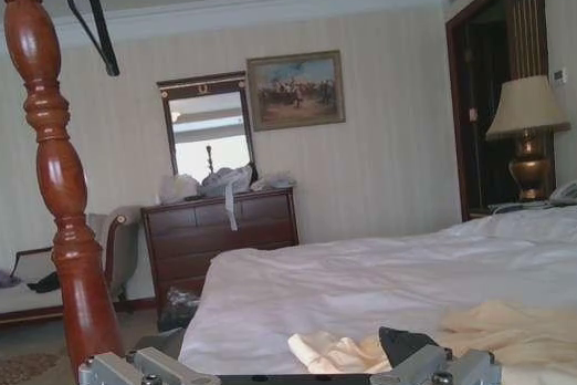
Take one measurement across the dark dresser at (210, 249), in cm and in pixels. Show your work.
Physical span ≈ 115.3 cm
Edges: (149, 258), (297, 237)
Span in the image = √((297 - 149)² + (258 - 237)²) = 149 px
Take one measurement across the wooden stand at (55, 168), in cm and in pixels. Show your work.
Physical span ≈ 7.2 cm
Edges: (38, 172), (81, 164)
Span in the image = √((81 - 38)² + (172 - 164)²) = 44 px
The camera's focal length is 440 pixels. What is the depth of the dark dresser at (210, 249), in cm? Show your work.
Distance from the camera = focal length · physical span / span in the image = 440 · 115.3 / 149 = 340.5 cm
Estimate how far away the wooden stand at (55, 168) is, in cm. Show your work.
Distance from the camera = focal length · physical span / span in the image = 440 · 7.2 / 44 = 72.0 cm
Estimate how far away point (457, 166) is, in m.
3.923
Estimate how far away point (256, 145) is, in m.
3.802
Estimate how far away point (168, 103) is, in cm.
367.0
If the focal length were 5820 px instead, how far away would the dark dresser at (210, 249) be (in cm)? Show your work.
Distance from the camera = focal length · physical span / span in the image = 5820 · 115.3 / 149 = 4503.7 cm
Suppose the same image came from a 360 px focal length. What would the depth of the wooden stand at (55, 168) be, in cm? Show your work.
Distance from the camera = focal length · physical span / span in the image = 360 · 7.2 / 44 = 58.9 cm
